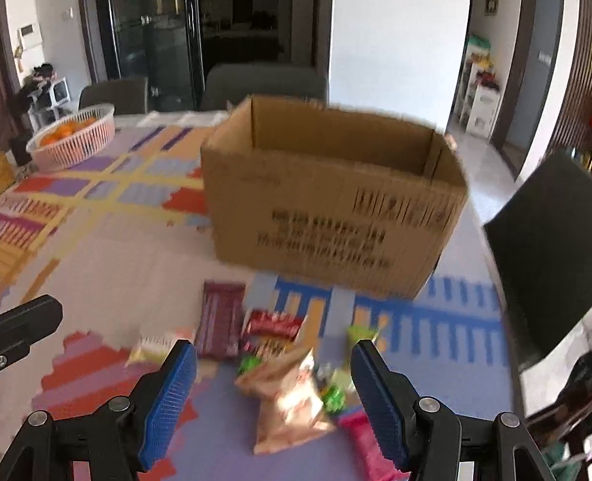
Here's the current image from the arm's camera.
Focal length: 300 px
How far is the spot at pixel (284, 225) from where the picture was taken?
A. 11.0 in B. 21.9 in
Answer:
A
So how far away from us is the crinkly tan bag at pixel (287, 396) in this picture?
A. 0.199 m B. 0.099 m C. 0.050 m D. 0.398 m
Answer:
A
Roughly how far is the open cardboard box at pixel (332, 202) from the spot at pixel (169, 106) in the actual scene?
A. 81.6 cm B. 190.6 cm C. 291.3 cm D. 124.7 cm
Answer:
B
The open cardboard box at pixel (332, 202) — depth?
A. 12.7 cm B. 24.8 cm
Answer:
B
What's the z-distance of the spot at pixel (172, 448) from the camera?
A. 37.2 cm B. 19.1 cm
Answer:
B
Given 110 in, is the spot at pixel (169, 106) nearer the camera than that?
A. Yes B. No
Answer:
A
